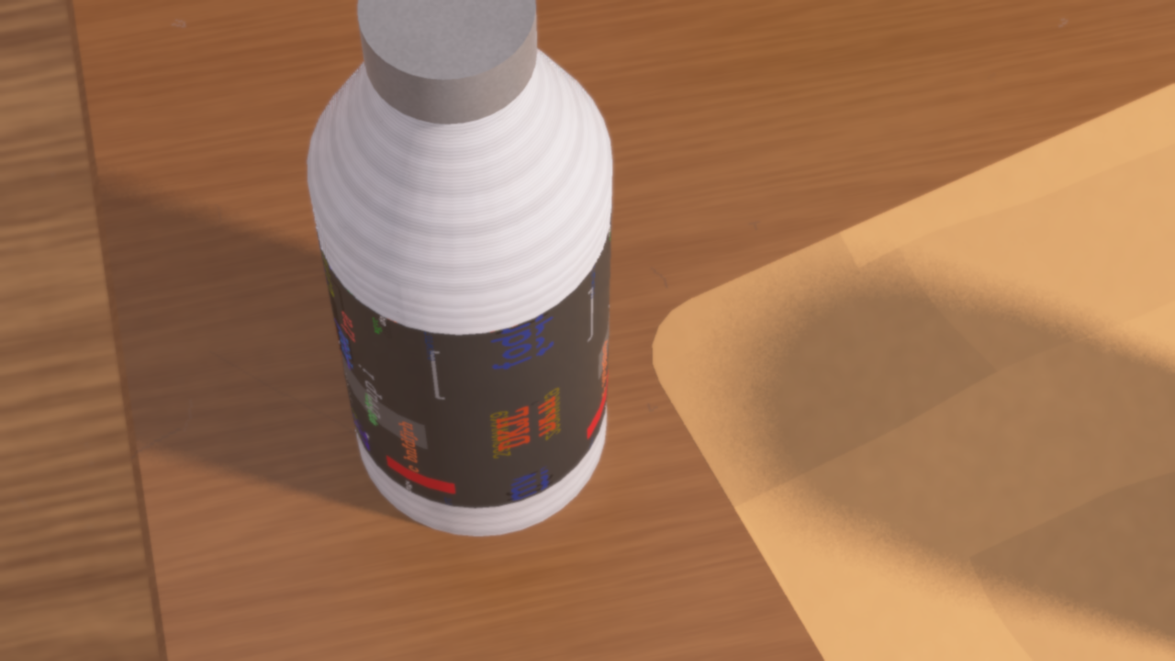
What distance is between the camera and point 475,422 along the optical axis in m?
0.453

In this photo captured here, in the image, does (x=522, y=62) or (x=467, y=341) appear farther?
(x=467, y=341)

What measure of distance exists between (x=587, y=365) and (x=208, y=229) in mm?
125

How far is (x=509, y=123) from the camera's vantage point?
0.392 m

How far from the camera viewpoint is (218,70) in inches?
22.14

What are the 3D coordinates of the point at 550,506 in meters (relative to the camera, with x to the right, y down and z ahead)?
(-0.008, 0.039, 0.499)

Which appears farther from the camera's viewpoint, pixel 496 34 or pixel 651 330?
pixel 651 330

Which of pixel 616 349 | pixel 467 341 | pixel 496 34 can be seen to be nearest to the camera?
pixel 496 34

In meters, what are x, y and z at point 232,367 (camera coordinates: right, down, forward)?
(-0.082, 0.009, 0.522)

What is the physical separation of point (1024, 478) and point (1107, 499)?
0.019 meters

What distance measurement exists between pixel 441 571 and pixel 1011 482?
5.08 inches

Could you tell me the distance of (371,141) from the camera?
0.397 meters

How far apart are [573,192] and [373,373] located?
6.6 cm

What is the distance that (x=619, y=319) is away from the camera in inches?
20.79

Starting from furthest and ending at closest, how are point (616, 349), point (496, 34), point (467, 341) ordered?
1. point (616, 349)
2. point (467, 341)
3. point (496, 34)

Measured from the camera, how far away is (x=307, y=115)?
556mm

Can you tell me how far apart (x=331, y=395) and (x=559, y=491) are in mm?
61

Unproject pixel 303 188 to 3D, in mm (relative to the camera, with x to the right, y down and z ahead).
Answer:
(-68, -34, 546)

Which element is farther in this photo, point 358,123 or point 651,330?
point 651,330

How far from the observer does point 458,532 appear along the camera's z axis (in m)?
0.501

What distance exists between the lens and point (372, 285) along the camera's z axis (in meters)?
0.414

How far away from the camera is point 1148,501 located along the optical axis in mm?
506

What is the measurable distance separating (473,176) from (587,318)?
57 millimetres
